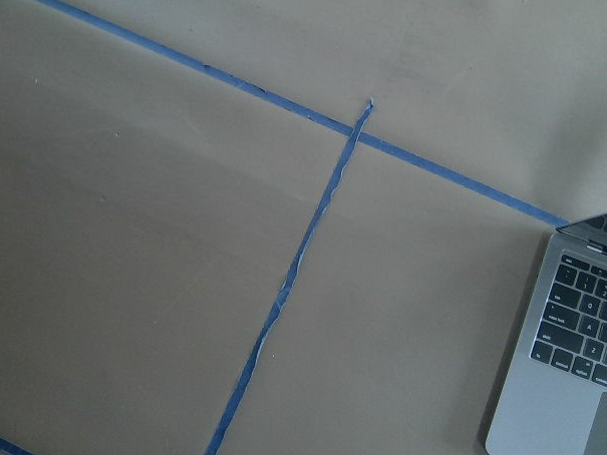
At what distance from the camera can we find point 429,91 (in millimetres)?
465

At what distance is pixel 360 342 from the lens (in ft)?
1.403

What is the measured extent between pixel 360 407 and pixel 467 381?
0.100 metres

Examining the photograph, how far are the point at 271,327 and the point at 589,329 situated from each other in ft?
0.952

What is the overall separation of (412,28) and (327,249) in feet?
0.790

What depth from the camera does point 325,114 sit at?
461 millimetres

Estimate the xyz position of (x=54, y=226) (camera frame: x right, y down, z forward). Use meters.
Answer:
(-0.237, 0.000, 0.442)

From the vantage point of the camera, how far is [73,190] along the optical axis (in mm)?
447

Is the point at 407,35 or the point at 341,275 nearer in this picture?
the point at 341,275

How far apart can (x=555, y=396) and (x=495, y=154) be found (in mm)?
229

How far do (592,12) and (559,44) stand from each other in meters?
0.052

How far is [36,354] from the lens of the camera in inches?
16.67

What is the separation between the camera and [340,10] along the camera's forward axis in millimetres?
477

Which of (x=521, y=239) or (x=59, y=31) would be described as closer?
(x=521, y=239)

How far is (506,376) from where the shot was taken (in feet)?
1.390

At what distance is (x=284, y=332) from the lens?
42.9 cm

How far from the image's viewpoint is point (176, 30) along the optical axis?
1.552 feet

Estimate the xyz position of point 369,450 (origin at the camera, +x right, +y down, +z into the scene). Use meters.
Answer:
(0.059, 0.199, 0.414)

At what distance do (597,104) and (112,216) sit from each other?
1.595 ft

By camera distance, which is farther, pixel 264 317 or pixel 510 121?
pixel 510 121

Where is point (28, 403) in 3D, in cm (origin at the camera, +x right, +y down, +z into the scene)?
(-24.8, 15.9, 41.6)
